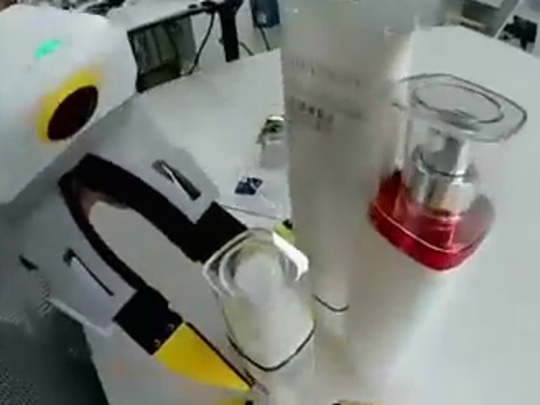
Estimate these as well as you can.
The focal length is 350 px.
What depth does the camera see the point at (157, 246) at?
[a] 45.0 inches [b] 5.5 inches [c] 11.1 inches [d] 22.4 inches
c
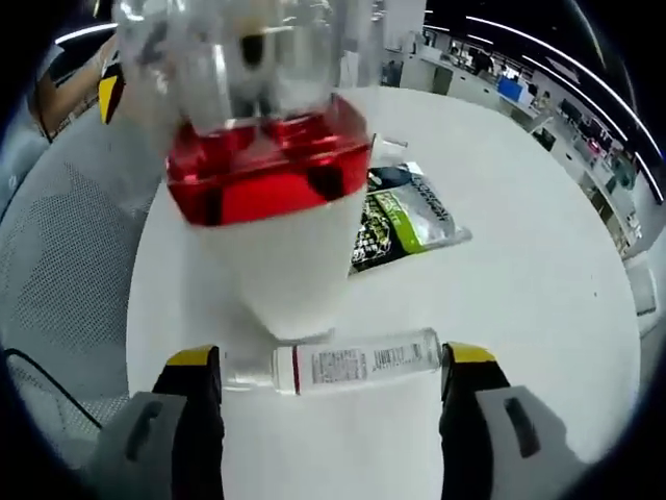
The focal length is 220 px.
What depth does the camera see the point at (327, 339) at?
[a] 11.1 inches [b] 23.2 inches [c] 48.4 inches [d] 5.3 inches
d
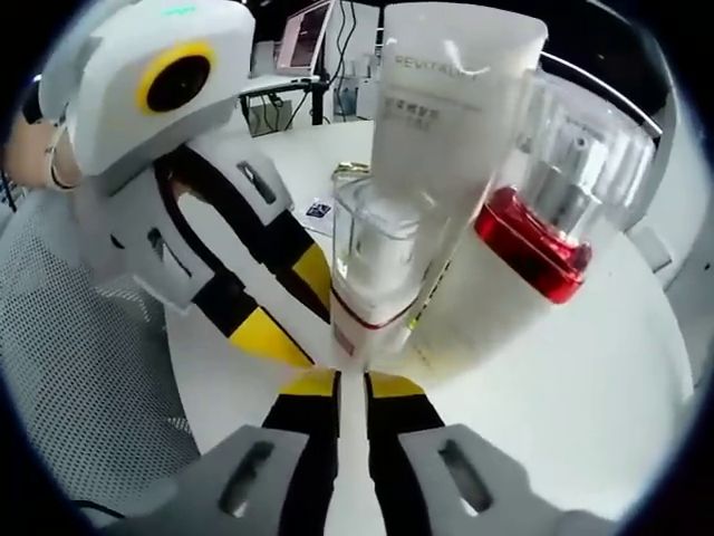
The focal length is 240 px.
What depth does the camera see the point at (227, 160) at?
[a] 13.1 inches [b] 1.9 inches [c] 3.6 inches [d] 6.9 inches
c
